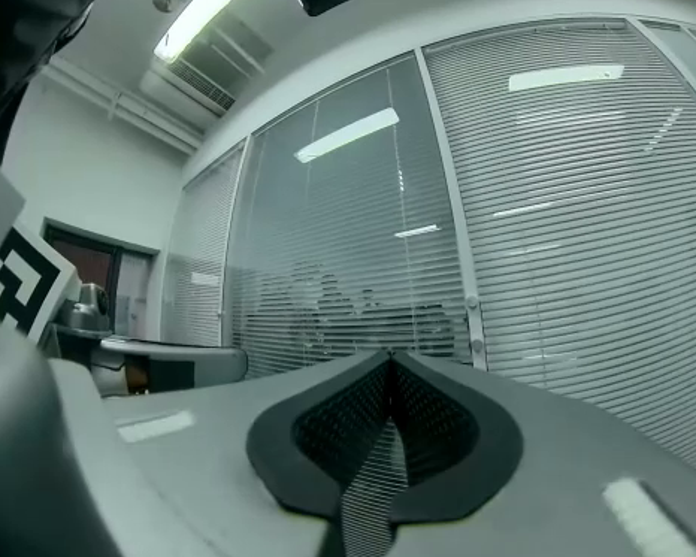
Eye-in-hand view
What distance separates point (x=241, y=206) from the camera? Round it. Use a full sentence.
The distance from the camera to point (x=241, y=206) is 121cm.

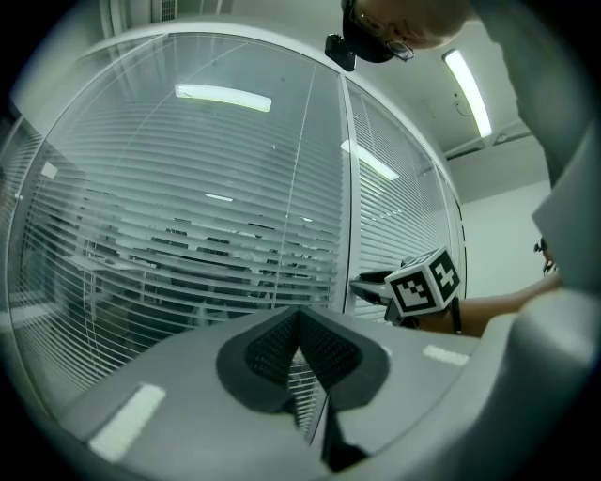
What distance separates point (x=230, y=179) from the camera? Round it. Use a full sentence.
The distance from the camera to point (x=230, y=179) is 26cm.

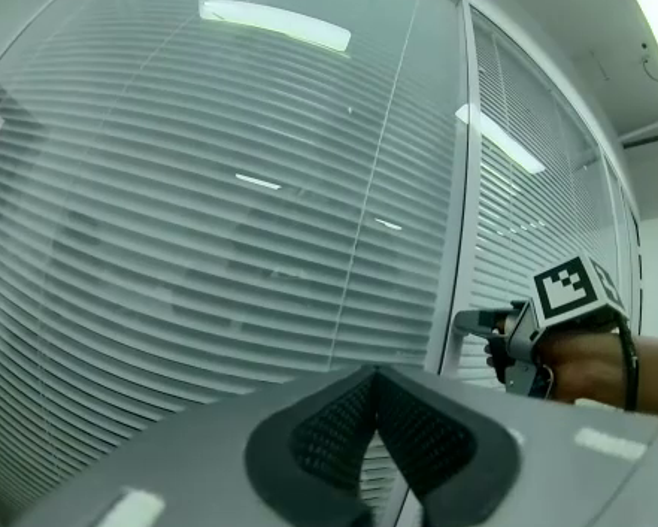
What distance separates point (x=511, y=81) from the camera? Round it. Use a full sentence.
The distance from the camera to point (x=511, y=81) is 46cm.

